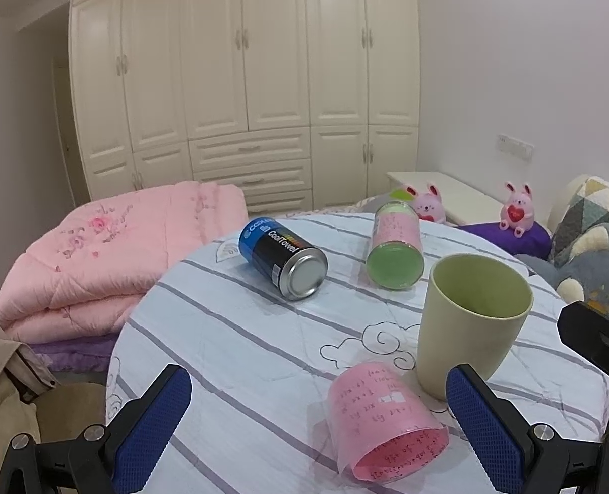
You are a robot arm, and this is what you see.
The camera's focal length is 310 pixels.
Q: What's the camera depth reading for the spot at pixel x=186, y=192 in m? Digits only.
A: 1.36
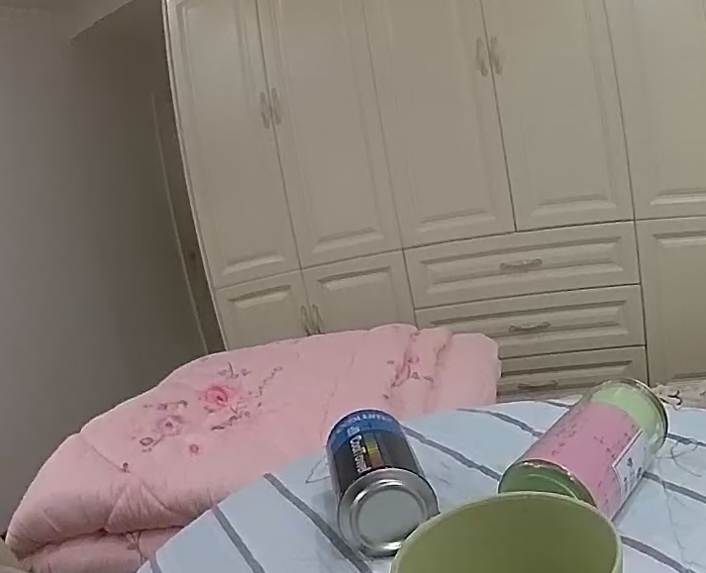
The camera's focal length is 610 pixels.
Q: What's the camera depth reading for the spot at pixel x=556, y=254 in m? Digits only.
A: 1.99
